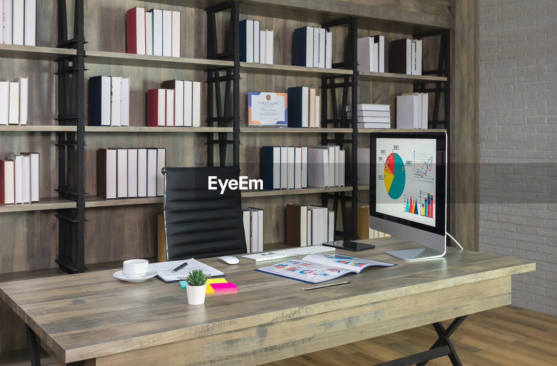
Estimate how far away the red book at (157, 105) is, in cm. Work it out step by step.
Opposite edges: (155, 88), (155, 126)
Actual span ≈ 23.3 cm
Span in the image = 126 − 88 = 38 px
Focal length ≈ 530 px
Depth = focal length × actual span ÷ span in the image = 530 × 23.3 ÷ 38 = 325.0 cm
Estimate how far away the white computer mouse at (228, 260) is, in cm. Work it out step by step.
Opposite edges: (217, 259), (238, 259)
Actual span ≈ 8.6 cm
Span in the image = 238 − 217 = 21 px
Depth = focal length × actual span ÷ span in the image = 530 × 8.6 ÷ 21 = 217.0 cm
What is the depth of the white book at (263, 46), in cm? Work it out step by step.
Opposite edges: (263, 30), (262, 63)
Actual span ≈ 22.8 cm
Span in the image = √((263 − 262)² + (63 − 30)²) = 33 px
Depth = focal length × actual span ÷ span in the image = 530 × 22.8 ÷ 33 = 366.2 cm
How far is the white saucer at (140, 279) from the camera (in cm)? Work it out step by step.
Opposite edges: (112, 275), (156, 275)
Actual span ≈ 15.1 cm
Span in the image = 156 − 112 = 44 px
Depth = focal length × actual span ÷ span in the image = 530 × 15.1 ÷ 44 = 181.9 cm
